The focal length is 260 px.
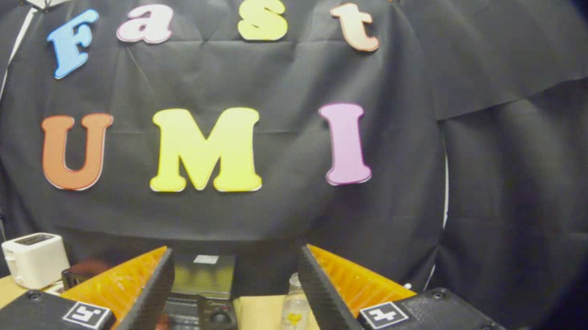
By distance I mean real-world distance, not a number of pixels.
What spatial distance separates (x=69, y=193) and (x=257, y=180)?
2.158 ft

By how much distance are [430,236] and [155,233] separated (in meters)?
1.00

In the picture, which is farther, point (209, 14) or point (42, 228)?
point (209, 14)

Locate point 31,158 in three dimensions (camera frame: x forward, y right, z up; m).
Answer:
(0.532, -0.891, 0.009)

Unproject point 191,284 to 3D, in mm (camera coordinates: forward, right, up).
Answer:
(386, -167, -247)

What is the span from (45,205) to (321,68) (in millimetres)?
1152

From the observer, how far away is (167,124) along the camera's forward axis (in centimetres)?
75.3

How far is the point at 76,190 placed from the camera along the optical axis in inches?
24.56

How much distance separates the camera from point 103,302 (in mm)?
65

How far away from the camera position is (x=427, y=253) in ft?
2.89

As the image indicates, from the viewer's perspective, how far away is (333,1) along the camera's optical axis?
3.073 feet

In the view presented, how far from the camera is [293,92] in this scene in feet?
2.78

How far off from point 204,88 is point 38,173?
70.6 centimetres

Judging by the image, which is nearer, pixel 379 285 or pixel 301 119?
pixel 379 285

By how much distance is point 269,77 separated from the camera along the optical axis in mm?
844

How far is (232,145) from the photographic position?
2.613ft

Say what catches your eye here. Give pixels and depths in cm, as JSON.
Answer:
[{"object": "oven", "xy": [200, 313], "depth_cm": 34.3}]

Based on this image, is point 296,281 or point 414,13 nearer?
point 296,281
